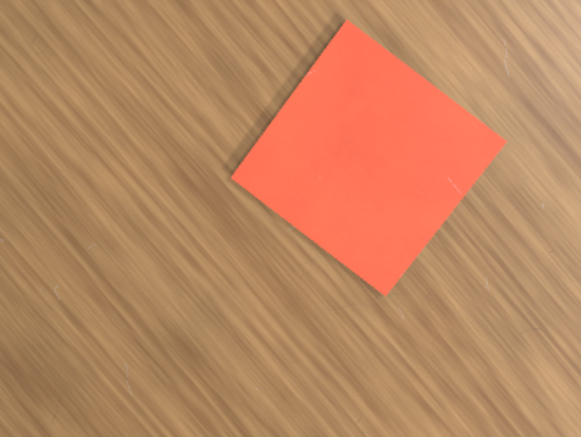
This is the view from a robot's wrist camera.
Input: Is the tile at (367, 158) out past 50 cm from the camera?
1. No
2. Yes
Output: 1
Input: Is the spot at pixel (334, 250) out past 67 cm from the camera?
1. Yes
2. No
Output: 2
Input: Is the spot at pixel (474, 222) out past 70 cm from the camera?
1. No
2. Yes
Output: 1
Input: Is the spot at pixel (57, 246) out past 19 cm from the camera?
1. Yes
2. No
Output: 1
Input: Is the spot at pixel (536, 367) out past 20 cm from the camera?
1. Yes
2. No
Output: 1
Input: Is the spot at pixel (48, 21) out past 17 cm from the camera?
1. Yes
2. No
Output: 1
